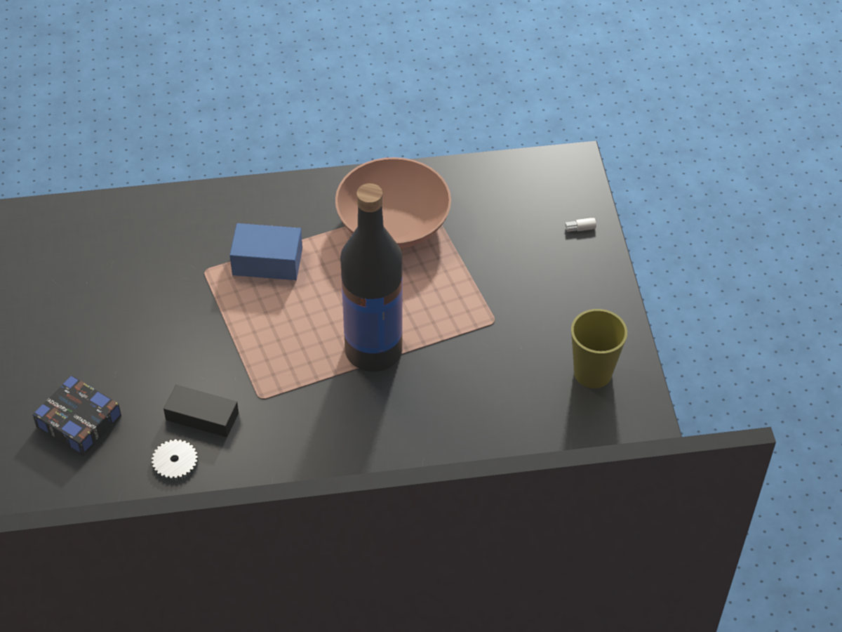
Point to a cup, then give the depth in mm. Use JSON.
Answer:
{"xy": [596, 346], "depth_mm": 2135}

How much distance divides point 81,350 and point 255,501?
0.576 meters

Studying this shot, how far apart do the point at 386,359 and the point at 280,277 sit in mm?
210

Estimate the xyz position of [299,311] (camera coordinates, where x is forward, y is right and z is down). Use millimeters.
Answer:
(2197, -162, -6)

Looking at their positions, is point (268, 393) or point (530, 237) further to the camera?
point (530, 237)

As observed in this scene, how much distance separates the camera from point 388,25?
345.3 cm

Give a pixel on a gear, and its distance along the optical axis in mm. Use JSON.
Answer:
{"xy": [178, 467], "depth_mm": 2034}

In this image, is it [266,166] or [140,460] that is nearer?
[140,460]

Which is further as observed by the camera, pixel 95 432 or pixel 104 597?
pixel 95 432

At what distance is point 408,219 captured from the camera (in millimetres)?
2295

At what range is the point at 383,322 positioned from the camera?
206.0 centimetres

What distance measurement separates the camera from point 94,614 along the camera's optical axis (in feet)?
5.908

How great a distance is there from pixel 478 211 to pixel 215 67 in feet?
4.019

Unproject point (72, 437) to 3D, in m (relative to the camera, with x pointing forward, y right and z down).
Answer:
(2.037, -0.432, 0.150)

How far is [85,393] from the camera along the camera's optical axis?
2078 millimetres

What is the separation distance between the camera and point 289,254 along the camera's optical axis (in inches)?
86.71

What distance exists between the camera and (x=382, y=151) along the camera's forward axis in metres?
3.226

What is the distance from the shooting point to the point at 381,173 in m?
2.316

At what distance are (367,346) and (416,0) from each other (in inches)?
62.17
